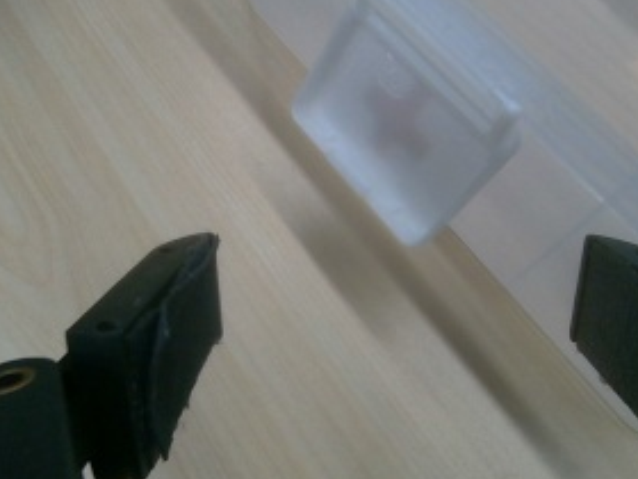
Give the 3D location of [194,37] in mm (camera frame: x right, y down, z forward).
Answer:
(-63, -103, 254)

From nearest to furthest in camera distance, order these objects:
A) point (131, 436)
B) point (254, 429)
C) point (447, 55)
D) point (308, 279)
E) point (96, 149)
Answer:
point (131, 436) → point (447, 55) → point (254, 429) → point (308, 279) → point (96, 149)

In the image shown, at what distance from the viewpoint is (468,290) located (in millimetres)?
204

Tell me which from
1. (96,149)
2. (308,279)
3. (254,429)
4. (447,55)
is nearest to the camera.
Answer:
(447,55)

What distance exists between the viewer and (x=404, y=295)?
0.204 meters

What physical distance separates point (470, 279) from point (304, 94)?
10.2 centimetres

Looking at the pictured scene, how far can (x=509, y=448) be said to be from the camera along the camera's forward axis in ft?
0.601

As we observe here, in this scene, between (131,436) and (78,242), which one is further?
(78,242)

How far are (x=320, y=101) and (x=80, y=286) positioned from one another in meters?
0.124

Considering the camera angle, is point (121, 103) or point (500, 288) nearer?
point (500, 288)

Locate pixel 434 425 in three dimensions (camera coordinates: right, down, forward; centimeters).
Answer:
(4.4, 7.0, 18.6)

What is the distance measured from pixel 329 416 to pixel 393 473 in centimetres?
3.1

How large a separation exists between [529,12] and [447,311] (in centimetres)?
17.3

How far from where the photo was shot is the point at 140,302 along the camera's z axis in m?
0.073

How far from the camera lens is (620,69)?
243 millimetres

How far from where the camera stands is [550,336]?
197 mm

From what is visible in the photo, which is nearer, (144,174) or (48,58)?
(144,174)

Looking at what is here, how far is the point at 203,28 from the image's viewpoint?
0.256m

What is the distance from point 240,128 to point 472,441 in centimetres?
16.6

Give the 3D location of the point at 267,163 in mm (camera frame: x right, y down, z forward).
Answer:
(-23, -35, 227)

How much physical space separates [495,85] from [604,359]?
70 mm

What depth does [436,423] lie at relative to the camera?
187mm

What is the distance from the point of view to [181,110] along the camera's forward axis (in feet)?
0.781
